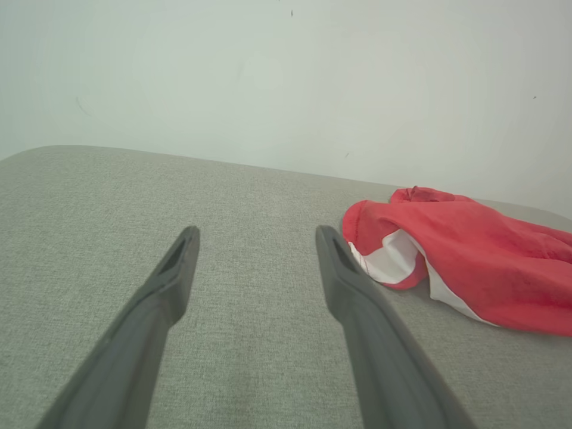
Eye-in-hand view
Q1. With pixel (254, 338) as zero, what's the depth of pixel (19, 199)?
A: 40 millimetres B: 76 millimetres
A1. B

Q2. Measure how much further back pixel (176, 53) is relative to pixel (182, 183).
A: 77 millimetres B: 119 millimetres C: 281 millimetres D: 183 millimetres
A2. D

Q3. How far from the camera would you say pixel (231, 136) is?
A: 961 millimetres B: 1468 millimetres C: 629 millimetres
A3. C

